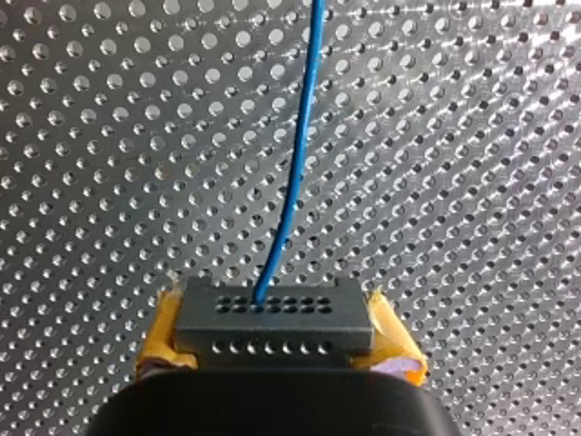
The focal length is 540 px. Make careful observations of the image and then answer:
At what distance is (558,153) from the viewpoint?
38.0cm

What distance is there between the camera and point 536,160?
384 mm

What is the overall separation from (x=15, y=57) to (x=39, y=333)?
0.202 m

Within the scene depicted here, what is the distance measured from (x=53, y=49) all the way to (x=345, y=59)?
175mm

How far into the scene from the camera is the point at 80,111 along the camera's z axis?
0.338m

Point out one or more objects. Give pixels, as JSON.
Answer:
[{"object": "connector", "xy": [275, 315]}]

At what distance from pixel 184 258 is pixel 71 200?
0.281ft

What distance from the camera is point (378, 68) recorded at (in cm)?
34.6

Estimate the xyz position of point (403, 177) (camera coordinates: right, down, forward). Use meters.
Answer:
(0.077, -0.028, 0.377)

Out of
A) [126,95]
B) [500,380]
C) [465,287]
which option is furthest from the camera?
[500,380]

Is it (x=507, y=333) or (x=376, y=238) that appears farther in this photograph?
(x=507, y=333)

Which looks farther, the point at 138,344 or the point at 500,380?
the point at 500,380

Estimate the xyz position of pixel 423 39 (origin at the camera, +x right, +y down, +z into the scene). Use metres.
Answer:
(0.081, -0.108, 0.340)

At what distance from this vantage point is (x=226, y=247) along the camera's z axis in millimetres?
391

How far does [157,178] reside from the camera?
361 millimetres

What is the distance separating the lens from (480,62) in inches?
13.76

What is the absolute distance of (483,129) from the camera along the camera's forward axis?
1.210 feet

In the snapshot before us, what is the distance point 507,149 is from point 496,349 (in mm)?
170
